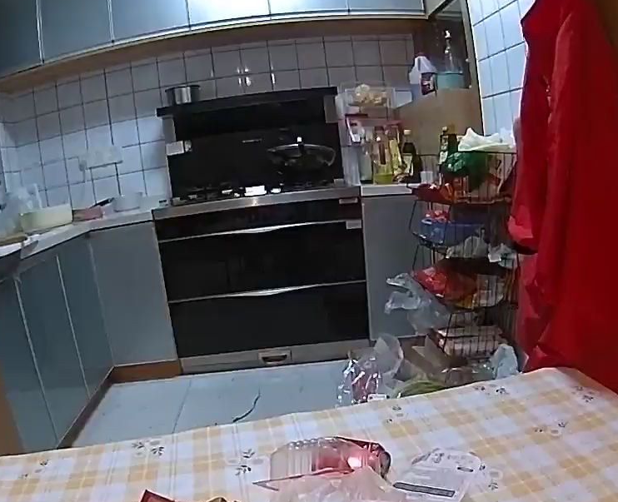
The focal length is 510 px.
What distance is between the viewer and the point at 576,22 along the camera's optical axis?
2.723 ft

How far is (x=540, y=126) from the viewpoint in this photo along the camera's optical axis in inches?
37.51

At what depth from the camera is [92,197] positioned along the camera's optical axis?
8.939 feet

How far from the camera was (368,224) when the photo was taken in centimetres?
226.3

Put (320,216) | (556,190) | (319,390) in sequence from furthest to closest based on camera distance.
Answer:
(320,216) > (319,390) > (556,190)

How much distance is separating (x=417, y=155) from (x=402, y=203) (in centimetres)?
27.4

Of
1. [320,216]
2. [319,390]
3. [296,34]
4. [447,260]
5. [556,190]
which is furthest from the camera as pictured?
[296,34]

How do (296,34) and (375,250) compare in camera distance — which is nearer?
(375,250)

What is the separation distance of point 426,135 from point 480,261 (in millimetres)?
730

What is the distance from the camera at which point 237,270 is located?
2291 millimetres

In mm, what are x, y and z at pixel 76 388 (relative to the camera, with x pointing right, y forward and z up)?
(-912, 1803, -510)

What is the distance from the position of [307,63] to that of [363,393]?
1853mm

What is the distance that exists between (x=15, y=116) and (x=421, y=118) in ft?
7.278

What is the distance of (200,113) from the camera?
2.592 meters

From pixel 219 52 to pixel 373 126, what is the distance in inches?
36.03

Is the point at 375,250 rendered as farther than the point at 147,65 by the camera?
No

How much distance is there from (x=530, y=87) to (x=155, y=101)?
2.192 metres

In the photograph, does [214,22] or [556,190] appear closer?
[556,190]

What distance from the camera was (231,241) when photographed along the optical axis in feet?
7.421

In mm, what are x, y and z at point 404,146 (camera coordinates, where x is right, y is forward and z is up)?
(440, 2331, 494)

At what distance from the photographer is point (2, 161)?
8.190 ft

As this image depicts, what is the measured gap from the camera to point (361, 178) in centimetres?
248.2

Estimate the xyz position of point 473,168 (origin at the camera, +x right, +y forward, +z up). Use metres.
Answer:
(0.551, 1.664, 0.295)
